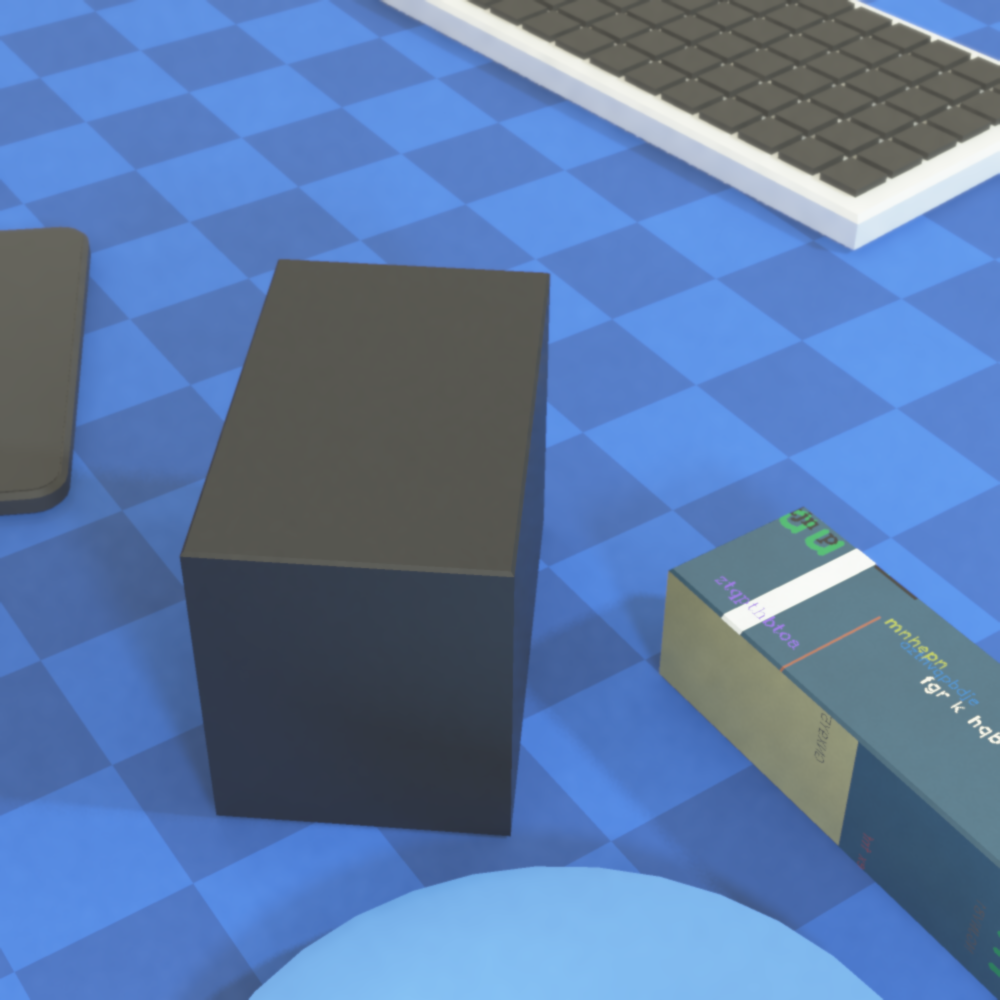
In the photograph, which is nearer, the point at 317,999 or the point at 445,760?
the point at 317,999

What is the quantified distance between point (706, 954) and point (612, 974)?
20 mm

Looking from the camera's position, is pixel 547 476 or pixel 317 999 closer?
pixel 317 999

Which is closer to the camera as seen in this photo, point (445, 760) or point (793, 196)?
point (445, 760)

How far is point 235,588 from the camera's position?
379 mm

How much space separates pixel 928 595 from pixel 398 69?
0.337 metres

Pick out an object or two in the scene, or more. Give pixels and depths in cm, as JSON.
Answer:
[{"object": "box", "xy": [374, 548], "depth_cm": 37.5}]

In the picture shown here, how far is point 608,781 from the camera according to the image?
17.13 inches

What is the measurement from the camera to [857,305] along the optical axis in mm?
591

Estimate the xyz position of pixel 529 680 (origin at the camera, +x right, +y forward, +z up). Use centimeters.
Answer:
(0.7, 46.1, -4.5)

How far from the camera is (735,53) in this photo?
691 millimetres

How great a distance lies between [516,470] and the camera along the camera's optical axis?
39.5 centimetres

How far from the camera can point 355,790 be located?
1.363ft

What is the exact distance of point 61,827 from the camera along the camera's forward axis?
0.424 metres

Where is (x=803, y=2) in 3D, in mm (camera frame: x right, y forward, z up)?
(120, 725, 196)

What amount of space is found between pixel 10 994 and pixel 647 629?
181 mm

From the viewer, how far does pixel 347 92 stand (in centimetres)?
70.1

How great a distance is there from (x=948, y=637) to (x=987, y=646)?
5.5cm
